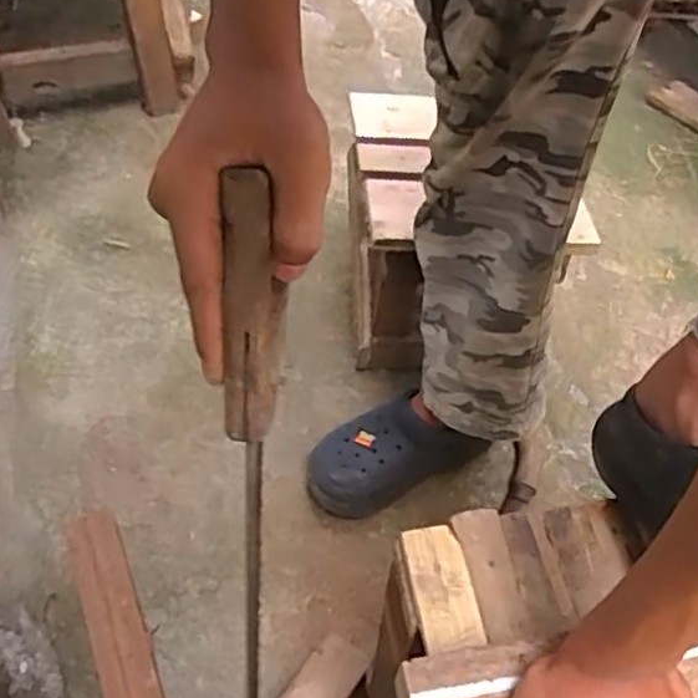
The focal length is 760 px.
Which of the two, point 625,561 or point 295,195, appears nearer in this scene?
point 295,195

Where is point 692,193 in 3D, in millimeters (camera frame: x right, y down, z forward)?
(661, -288, 1430)

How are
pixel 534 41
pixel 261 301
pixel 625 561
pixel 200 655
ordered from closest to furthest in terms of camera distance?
pixel 261 301, pixel 625 561, pixel 534 41, pixel 200 655

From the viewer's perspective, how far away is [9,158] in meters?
1.434

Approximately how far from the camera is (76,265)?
1.234 m

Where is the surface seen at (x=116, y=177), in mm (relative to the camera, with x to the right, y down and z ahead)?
(-379, -274, 1381)

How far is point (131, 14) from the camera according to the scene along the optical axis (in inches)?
55.67

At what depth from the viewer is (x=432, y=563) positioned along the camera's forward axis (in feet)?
1.535

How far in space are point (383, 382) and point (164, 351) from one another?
1.020 ft

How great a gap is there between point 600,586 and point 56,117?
1358 mm

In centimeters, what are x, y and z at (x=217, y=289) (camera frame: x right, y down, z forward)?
(-5.4, -2.3, 34.1)

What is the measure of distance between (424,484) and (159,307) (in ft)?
1.562

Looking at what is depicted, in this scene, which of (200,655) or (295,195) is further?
(200,655)

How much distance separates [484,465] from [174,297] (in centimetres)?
52.4

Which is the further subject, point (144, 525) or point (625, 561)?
point (144, 525)

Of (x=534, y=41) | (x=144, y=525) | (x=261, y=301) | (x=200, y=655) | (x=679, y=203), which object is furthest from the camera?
(x=679, y=203)

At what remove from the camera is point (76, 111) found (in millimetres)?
1519

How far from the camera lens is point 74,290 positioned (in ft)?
3.947

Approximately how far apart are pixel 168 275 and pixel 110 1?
95.8 cm

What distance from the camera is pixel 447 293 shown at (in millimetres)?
861

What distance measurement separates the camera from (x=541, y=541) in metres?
0.485

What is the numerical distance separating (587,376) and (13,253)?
89.6cm

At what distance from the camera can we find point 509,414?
0.855 m
